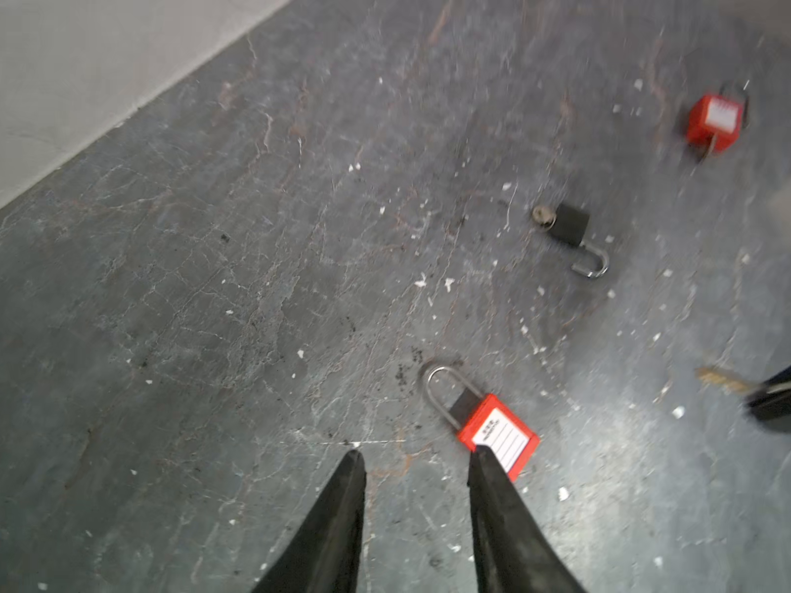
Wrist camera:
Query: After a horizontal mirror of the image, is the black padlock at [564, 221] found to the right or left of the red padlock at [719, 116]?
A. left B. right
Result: B
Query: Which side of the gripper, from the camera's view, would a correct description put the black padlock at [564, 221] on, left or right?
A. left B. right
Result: B
